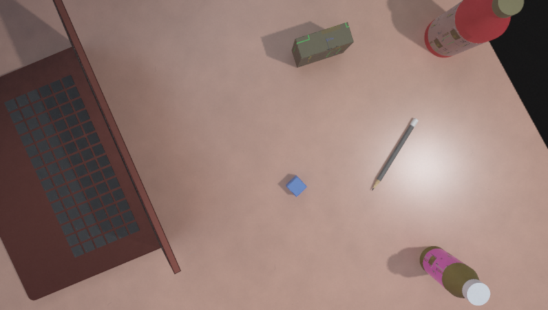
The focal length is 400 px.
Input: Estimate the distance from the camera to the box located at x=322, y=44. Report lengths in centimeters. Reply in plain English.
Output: As far as I can tell, the box located at x=322, y=44 is 55.9 cm from the camera.
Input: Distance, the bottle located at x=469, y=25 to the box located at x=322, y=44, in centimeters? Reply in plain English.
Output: From the bottle located at x=469, y=25 to the box located at x=322, y=44 it is 18.8 cm.
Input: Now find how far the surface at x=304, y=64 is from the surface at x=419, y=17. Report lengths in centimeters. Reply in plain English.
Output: The estimated distance from the surface at x=304, y=64 to the surface at x=419, y=17 is 19.8 cm.
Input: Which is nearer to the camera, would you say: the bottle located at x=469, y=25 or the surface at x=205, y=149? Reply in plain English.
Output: Between the bottle located at x=469, y=25 and the surface at x=205, y=149, the one more in the foreground is the bottle located at x=469, y=25.
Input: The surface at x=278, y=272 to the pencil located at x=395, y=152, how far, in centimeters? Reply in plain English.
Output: The distance separating the surface at x=278, y=272 and the pencil located at x=395, y=152 is roughly 27.1 cm.
